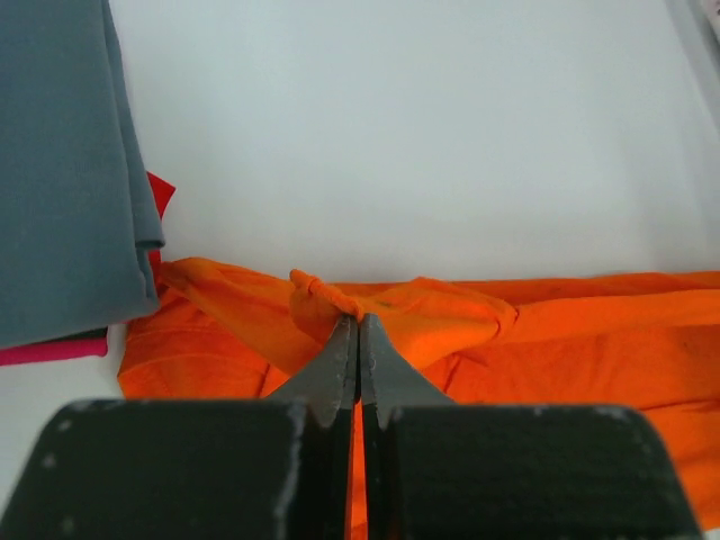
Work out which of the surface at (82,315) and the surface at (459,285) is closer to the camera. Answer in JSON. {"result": "surface at (82,315)"}
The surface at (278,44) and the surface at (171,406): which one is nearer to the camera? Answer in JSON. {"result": "surface at (171,406)"}
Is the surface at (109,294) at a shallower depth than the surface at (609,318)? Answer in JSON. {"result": true}
